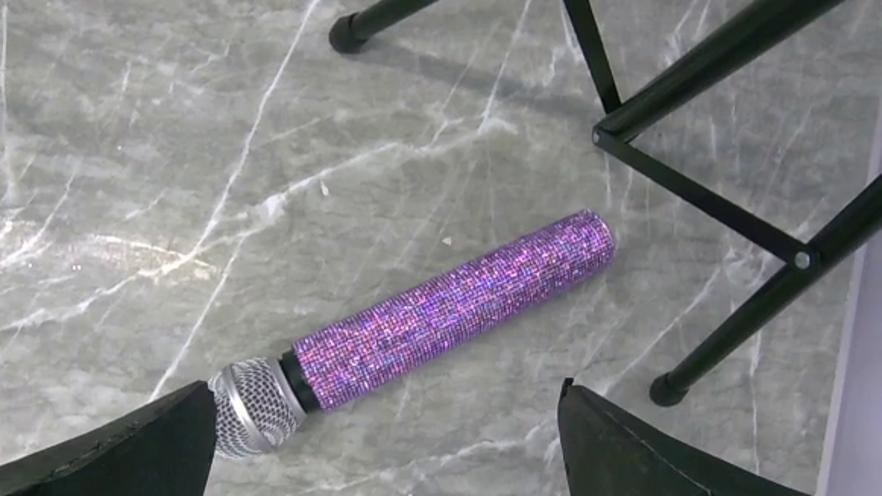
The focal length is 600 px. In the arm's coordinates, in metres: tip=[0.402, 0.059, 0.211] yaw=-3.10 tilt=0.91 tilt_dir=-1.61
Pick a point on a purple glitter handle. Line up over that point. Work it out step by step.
Purple glitter handle: at (363, 351)
Spot straight below the gripper: (369, 368)
Gap right in the picture: about -0.004 m
Gap up in the picture: about 0.008 m
Picture right, in the arm's axes = (cos(yaw), sin(yaw)) = (cos(-3.10), sin(-3.10)) = (-0.999, -0.042)
Picture up, in the arm's axes = (-sin(yaw), cos(yaw)) = (0.042, -0.999)
Move = gap right * picture right + gap up * picture up = -0.004 * (-0.999, -0.042) + 0.008 * (0.042, -0.999) = (0.004, -0.008) m
New position = tip + move = (0.402, 0.059) + (0.004, -0.008) = (0.406, 0.051) m
Distance to move = sqrt(0.004^2 + (-0.008)^2) = 0.009 m
Lined up before moving (within 0.02 m)? 0.009 < 0.02, so yes
